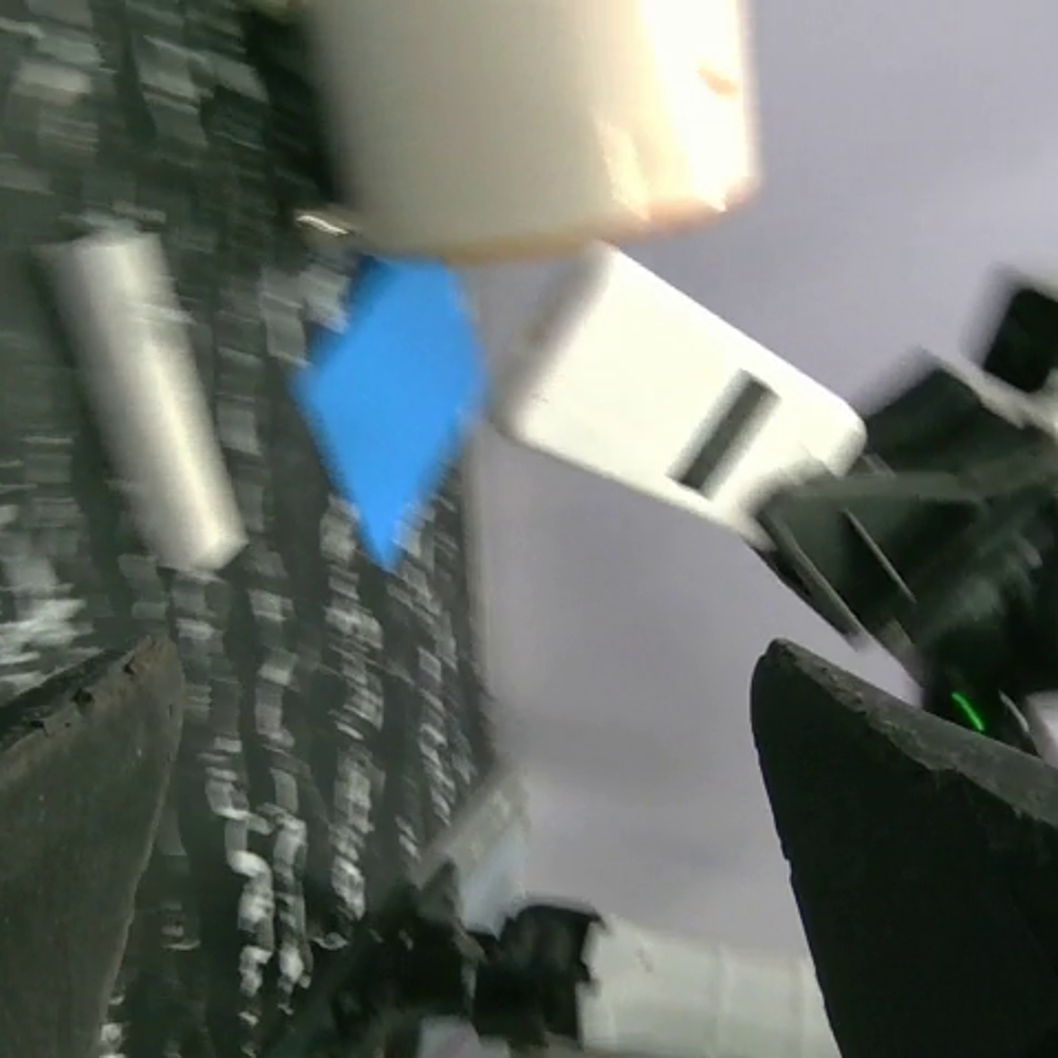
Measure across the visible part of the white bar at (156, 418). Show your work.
Physical size ≈ 15.4 cm
Edges: (95, 235), (207, 570)
Size in the image = √((207 - 95)² + (570 - 235)²) = 353 px
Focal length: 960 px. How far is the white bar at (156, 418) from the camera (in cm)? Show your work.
Depth = focal length × physical size / size in the image = 960 × 15.4 / 353 = 41.9 cm
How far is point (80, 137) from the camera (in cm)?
39.4
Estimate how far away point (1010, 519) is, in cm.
32.7
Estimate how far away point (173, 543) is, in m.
0.444
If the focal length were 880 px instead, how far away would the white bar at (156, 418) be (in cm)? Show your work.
Depth = focal length × physical size / size in the image = 880 × 15.4 / 353 = 38.4 cm
